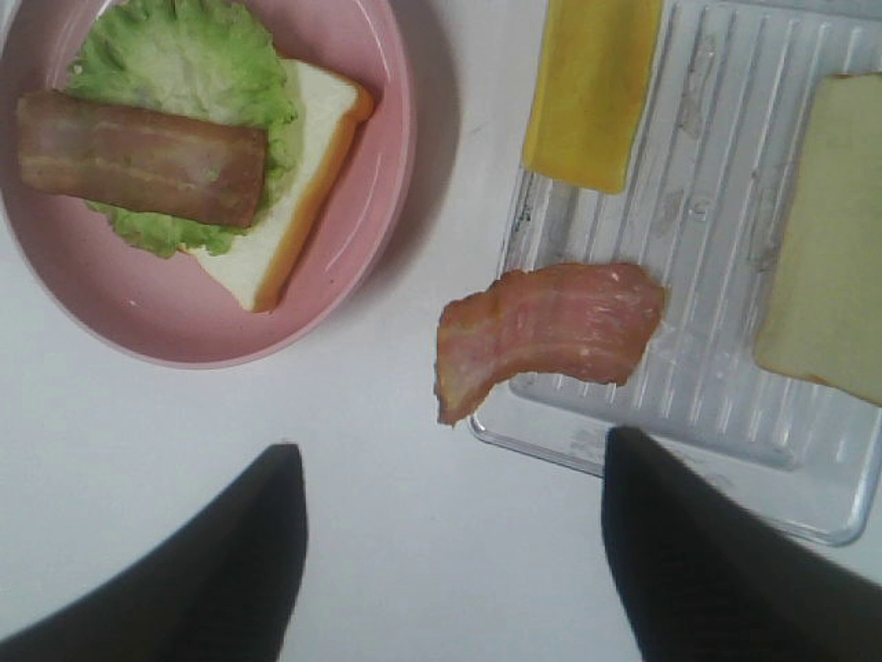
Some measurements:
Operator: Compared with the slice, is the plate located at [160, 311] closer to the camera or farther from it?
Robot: farther
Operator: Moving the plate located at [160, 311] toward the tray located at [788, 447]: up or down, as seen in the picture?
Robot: down
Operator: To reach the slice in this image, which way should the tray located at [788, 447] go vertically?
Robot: up
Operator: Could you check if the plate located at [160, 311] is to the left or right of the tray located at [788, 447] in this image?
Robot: left
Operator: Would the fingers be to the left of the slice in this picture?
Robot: yes
